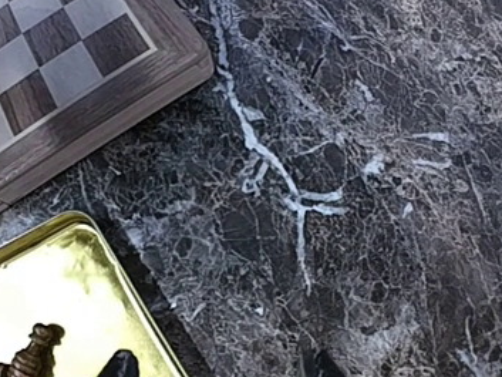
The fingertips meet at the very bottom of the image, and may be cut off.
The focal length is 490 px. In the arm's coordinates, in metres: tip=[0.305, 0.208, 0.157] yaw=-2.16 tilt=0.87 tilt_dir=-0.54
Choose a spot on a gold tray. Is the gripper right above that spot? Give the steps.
Gold tray: pixel (61, 276)
Spot straight below the gripper: (235, 349)
Error right in the picture ≈ -0.093 m
Error up in the picture ≈ 0.035 m
Picture right, in the arm's axes = (cos(yaw), sin(yaw)) = (cos(-2.16), sin(-2.16)) = (-0.556, -0.831)
Picture up, in the arm's axes = (-sin(yaw), cos(yaw)) = (0.831, -0.556)
Move = error right * picture right + error up * picture up = -0.093 * (-0.556, -0.831) + 0.035 * (0.831, -0.556) = (0.081, 0.058) m
New position = tip + move = (0.305, 0.208) + (0.081, 0.058) = (0.386, 0.266) m
Distance to move = sqrt(0.081^2 + 0.058^2) = 0.100 m
Lined up (within 0.02 m)? 0.100 >= 0.02, so no
